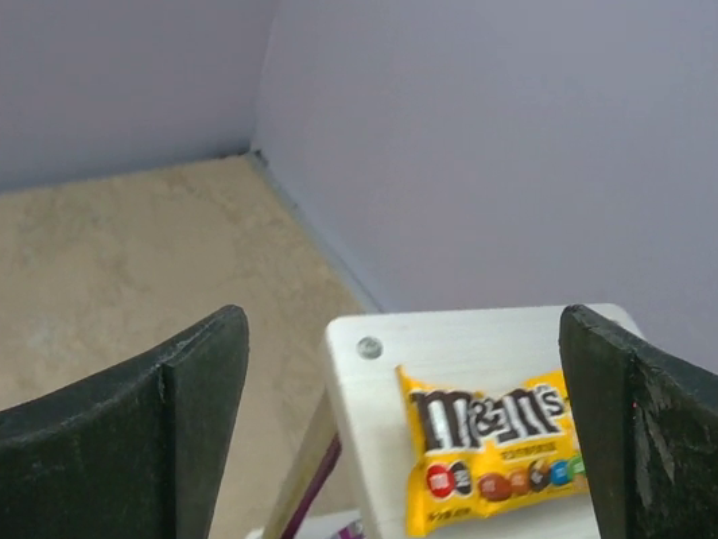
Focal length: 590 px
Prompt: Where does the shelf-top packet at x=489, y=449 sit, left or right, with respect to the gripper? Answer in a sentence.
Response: Relative to the end effector, the shelf-top packet at x=489, y=449 falls on the right.

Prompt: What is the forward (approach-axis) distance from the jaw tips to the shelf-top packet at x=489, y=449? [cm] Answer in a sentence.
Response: The approach depth from the fingertips to the shelf-top packet at x=489, y=449 is about 0.7 centimetres.

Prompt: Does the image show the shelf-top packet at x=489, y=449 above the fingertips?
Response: No.

